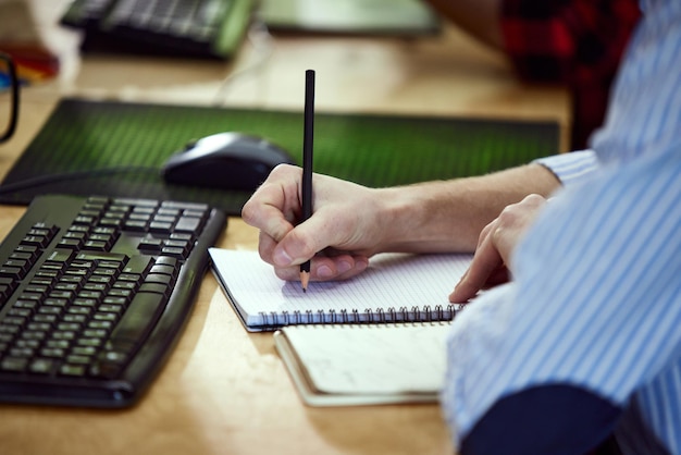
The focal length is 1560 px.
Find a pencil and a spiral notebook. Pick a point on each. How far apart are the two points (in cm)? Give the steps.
Pencil: pixel (307, 163), depth ≈ 116.1 cm
Spiral notebook: pixel (342, 298), depth ≈ 115.2 cm
Offset in the image plane ≈ 10.3 cm
Depth offset = 116.1 - 115.2 = 0.9 cm
Total distance = √(offset in the image plane² + depth offset²) = √(10.3² + 0.9²) = 10.3 cm
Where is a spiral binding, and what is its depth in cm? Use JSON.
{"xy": [359, 316], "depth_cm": 112.7}
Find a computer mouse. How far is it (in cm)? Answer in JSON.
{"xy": [225, 162], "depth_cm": 135.1}
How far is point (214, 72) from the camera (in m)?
1.678
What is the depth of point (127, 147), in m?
1.457
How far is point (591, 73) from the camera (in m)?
1.688
